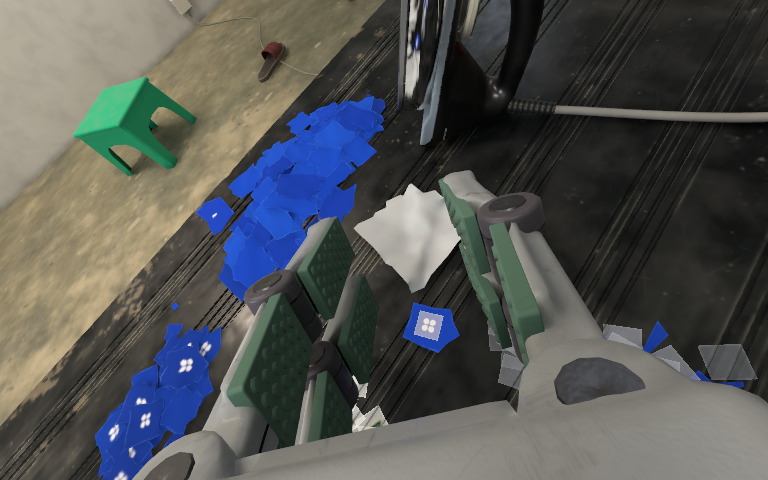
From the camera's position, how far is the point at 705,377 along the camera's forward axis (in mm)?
193

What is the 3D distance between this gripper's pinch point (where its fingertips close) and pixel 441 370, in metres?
0.14

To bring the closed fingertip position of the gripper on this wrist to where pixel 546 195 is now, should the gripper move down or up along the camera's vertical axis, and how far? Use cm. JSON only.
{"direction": "up", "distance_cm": 4.9}

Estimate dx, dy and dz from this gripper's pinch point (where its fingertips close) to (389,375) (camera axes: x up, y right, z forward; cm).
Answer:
(-9.4, -0.5, 12.3)

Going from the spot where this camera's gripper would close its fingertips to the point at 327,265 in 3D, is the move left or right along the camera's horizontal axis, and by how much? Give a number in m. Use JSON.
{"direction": "left", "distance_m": 0.029}

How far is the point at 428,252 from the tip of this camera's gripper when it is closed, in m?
0.16

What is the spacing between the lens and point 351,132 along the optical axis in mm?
377

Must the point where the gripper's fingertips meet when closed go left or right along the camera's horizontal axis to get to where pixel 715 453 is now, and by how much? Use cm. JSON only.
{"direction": "right", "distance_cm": 1.6}

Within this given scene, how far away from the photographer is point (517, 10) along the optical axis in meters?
0.24

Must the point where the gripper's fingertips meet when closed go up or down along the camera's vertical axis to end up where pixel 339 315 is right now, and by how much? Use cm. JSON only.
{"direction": "down", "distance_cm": 1.8}

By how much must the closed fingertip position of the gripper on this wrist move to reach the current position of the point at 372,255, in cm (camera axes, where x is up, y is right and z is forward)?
(-0.3, -2.0, 17.4)

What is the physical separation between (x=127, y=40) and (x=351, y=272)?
2.65 metres

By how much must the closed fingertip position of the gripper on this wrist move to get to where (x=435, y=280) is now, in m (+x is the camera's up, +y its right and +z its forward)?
(-0.023, 0.034, 0.145)

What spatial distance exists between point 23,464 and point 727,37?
77.7cm

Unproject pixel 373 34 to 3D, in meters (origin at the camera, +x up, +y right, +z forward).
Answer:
(0.291, -0.015, 0.460)

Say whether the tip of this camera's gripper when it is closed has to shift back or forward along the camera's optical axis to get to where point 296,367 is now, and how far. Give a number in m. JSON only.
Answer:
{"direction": "back", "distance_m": 0.048}

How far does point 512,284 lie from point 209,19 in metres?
2.91

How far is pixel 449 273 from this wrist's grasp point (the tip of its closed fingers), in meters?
0.15

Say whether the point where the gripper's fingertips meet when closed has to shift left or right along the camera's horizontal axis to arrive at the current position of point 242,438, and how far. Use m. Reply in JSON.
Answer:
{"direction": "left", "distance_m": 0.033}

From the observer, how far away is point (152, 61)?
7.078 ft
